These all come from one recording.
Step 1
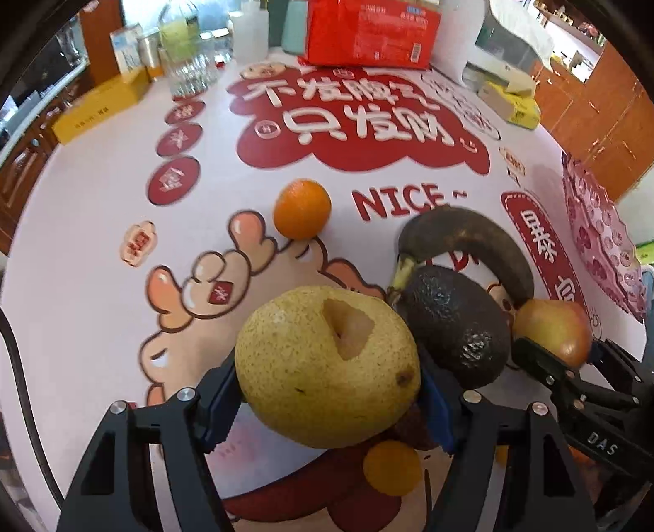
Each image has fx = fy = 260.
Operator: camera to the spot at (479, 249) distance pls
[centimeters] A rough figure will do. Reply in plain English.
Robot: The depth is 18 cm.
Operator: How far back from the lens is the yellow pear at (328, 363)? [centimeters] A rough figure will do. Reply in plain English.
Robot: It's 7 cm away.
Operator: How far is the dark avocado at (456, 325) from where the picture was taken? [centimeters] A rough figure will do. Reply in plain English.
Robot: It's about 11 cm away.
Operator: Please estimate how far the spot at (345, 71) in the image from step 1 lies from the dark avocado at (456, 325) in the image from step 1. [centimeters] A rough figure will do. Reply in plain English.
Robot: The distance is about 42 cm.
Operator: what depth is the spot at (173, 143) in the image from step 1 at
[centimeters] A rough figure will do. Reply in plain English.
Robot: Close to 21 cm.
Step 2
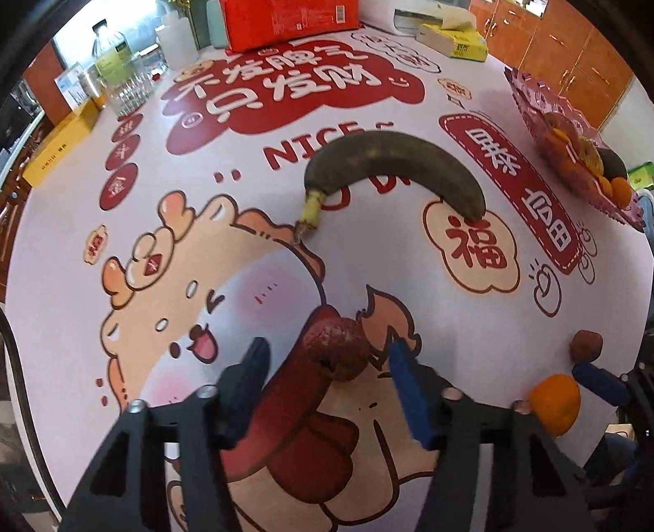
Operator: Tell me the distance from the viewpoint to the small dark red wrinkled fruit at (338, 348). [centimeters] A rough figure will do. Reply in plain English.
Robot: 11 cm.
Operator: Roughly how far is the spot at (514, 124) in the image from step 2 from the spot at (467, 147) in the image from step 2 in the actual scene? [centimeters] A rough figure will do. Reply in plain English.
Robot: I'd say 15 cm.
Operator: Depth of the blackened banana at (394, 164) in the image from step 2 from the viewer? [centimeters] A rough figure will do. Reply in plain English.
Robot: Around 17 cm.
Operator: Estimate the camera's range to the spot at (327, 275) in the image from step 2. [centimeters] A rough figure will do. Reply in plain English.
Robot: Maybe 15 cm.
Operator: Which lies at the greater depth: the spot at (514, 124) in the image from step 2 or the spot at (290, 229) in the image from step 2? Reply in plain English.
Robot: The spot at (514, 124) in the image from step 2.
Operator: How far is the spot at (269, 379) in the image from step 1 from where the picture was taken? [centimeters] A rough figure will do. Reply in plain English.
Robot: Its depth is about 7 cm.
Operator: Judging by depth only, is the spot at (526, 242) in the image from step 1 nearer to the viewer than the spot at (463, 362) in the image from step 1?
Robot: no
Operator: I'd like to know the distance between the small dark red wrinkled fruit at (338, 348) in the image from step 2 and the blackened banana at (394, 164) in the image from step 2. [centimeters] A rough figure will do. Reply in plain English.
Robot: 13 cm or so.
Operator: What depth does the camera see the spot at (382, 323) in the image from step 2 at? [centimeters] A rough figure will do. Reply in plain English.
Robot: 14 cm, roughly.
